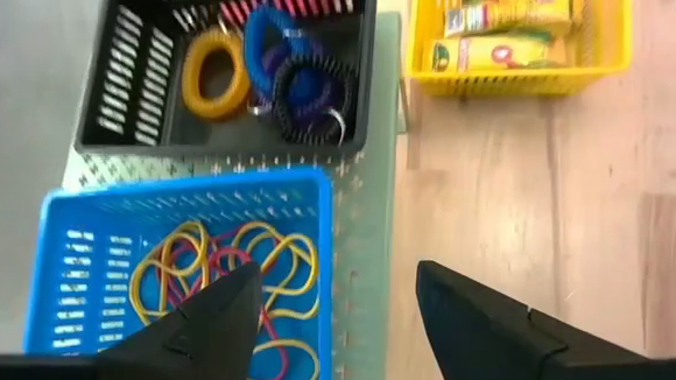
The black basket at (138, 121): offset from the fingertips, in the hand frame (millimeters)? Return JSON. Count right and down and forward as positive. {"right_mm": -114, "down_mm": -27, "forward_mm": 139}
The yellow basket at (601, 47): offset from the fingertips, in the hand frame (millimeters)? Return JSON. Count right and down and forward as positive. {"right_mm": 216, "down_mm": -74, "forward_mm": 216}
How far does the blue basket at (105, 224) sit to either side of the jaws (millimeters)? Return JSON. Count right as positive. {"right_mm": -130}
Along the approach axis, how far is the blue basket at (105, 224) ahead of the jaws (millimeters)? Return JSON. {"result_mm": 110}
